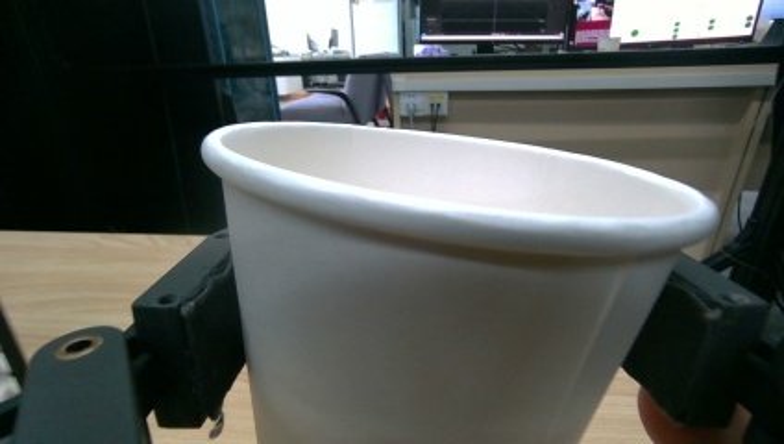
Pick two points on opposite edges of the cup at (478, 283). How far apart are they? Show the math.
Real size ≈ 6.2 cm
Opposite edges: (239, 283), (662, 283)
Size in the image = 662 - 239 = 423 px
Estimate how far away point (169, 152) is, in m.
1.30
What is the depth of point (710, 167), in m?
1.44
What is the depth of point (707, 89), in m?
1.33
